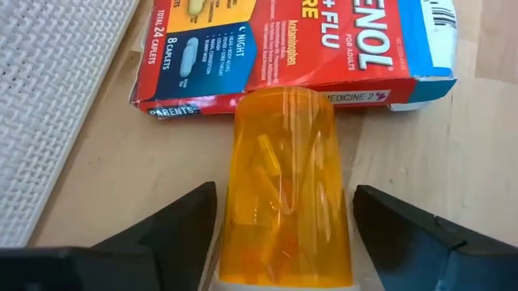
Q1. fingertips—the orange vial seen at [285, 175] distance?
A1. 29 millimeters

